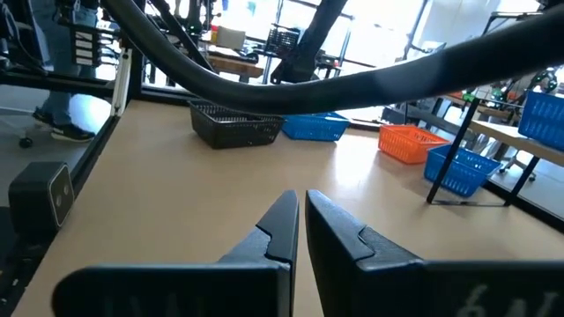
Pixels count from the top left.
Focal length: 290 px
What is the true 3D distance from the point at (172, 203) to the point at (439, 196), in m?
About 0.463 m
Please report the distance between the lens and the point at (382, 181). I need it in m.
About 0.530 m
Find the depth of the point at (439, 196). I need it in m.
About 0.527 m
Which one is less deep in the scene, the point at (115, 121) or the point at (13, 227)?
The point at (13, 227)
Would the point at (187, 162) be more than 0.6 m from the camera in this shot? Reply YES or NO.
NO
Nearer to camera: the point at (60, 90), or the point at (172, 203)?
The point at (172, 203)
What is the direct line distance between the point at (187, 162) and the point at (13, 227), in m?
About 0.215 m
